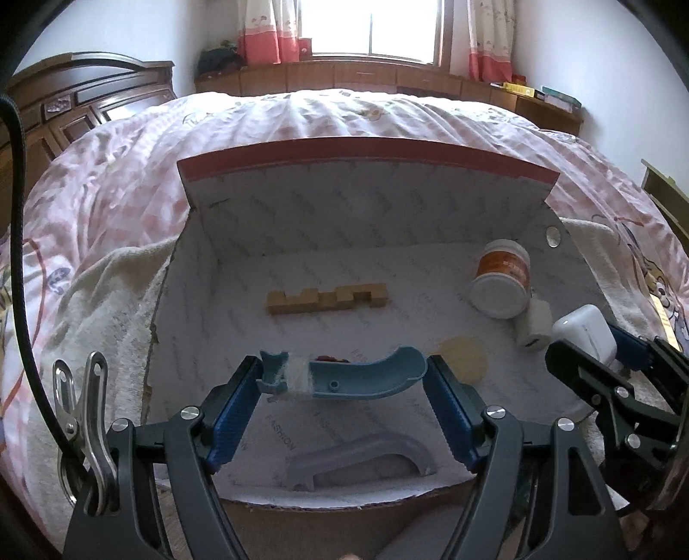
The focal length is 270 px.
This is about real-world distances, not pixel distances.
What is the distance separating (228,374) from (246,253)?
0.09 m

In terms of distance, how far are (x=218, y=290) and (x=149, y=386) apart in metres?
0.10

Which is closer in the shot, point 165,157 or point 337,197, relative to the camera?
point 337,197

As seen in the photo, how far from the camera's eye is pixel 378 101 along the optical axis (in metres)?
0.42

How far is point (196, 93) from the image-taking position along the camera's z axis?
1.46 meters

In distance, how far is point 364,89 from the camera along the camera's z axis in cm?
168.4

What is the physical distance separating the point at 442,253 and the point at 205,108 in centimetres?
88.6

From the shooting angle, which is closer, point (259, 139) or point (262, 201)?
point (262, 201)

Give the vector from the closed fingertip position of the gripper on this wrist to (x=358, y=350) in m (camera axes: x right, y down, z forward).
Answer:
(0.008, 0.001, 0.024)

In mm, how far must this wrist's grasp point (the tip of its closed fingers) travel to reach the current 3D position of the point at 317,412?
35

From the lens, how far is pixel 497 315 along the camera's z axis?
16.2 cm

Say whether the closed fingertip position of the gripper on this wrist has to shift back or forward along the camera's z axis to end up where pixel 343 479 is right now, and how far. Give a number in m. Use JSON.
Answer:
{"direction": "back", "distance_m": 0.019}

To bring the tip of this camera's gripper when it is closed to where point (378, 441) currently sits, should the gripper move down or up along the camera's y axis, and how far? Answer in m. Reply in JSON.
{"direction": "down", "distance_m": 0.045}

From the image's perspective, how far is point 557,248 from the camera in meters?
0.17

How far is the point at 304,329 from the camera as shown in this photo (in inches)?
6.36

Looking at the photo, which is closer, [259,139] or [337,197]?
[337,197]

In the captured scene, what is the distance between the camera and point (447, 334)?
0.16 metres

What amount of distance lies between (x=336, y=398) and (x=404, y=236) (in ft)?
0.45

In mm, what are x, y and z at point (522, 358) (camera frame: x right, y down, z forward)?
(123, 47, 150)

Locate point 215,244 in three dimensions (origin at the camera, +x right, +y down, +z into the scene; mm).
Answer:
(-96, -34, 177)

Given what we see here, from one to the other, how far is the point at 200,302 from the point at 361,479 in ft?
0.47

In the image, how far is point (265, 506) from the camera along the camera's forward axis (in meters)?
0.07

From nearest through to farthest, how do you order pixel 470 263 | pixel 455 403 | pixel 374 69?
pixel 455 403
pixel 470 263
pixel 374 69

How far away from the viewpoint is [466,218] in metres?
0.19

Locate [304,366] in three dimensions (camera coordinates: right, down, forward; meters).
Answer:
(-0.018, 0.033, 0.111)

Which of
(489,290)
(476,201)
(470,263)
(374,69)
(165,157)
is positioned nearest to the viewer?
(489,290)

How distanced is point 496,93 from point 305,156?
8.461 feet
